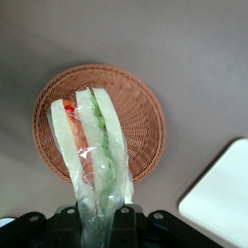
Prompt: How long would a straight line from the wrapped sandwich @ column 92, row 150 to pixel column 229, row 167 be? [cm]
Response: 46.9

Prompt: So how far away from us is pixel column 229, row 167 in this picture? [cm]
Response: 50.1

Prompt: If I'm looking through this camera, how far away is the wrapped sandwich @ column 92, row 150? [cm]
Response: 14.0

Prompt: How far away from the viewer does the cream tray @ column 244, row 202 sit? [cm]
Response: 53.2

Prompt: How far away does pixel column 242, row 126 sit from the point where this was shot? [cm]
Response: 47.2

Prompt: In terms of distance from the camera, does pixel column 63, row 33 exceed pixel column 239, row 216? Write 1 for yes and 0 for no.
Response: 0

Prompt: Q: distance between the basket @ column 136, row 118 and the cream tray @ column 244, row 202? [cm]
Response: 37.2

